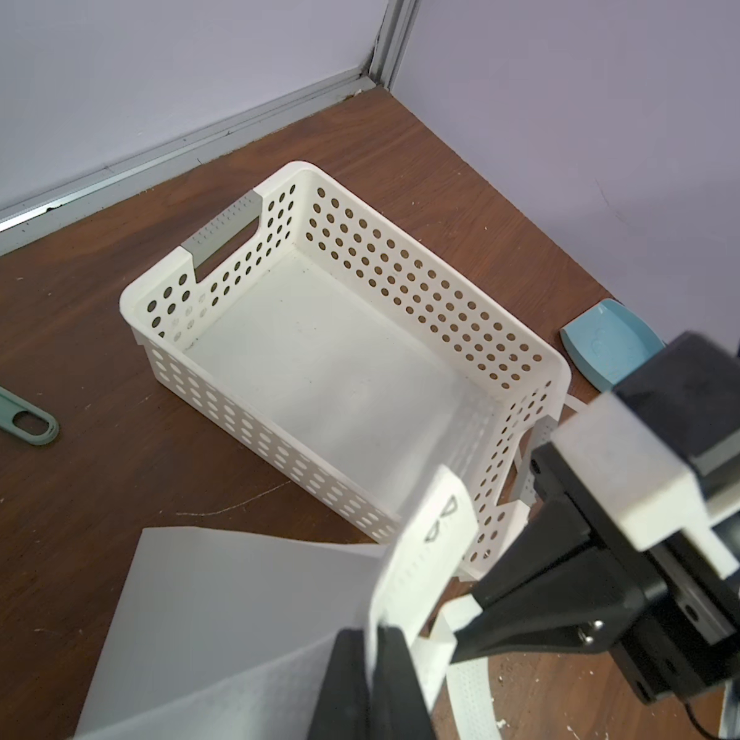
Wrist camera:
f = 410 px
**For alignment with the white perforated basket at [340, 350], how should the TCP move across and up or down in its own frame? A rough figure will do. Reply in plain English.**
To center the white perforated basket at [340, 350] on the tool axis, the gripper moves 3cm to the left and 5cm down.

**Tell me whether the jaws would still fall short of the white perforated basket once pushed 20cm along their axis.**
Yes.

